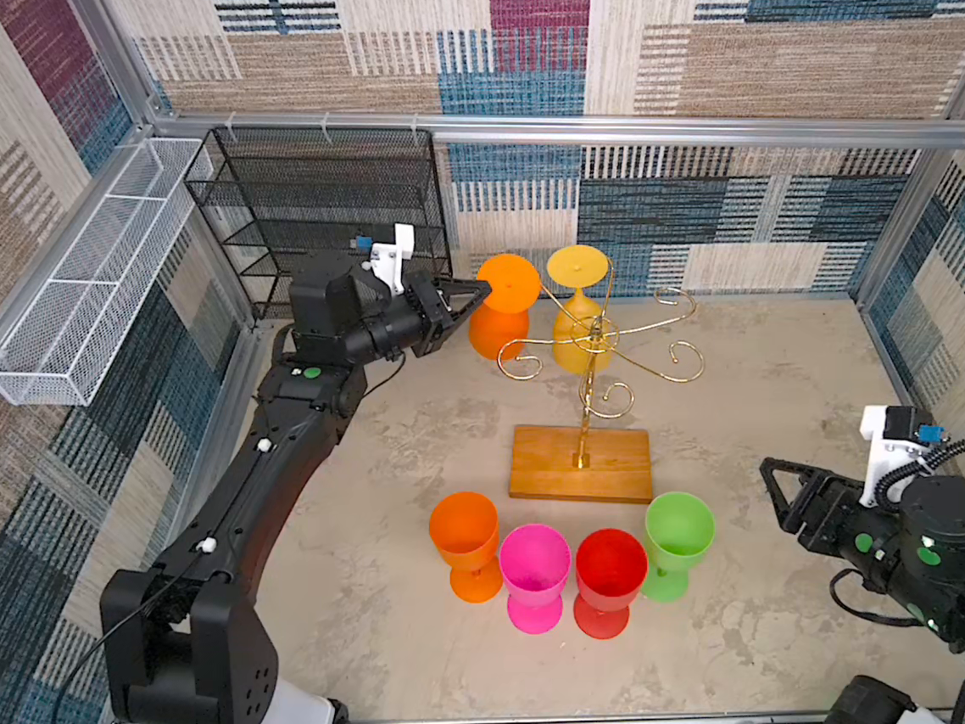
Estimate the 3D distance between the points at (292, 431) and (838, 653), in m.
0.74
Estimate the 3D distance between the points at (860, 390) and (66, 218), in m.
1.23
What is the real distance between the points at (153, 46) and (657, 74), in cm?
70.2
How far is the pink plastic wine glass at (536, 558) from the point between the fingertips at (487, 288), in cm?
34.7
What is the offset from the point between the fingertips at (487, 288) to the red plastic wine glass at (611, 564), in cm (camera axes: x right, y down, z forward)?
14.9, 33.0, 3.1
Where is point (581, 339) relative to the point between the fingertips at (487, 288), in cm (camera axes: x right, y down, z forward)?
11.0, 5.9, 0.4
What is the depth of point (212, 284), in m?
1.15
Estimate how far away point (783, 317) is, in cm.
121.7
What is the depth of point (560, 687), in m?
0.82
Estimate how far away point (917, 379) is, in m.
1.12
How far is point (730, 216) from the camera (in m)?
1.15
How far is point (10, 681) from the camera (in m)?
0.70
